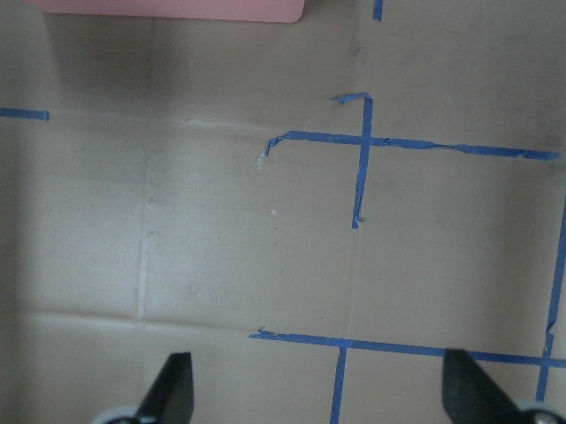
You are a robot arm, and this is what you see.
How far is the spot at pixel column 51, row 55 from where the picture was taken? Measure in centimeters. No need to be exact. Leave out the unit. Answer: 48
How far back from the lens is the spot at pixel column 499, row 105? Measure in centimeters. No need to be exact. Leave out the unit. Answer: 47
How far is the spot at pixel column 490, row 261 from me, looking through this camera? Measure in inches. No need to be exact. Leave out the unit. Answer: 19
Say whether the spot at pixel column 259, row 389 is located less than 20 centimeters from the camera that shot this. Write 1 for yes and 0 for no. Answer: 0
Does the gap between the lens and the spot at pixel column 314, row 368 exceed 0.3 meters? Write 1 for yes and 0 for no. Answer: 1
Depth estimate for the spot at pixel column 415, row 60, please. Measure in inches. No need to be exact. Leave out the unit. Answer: 18
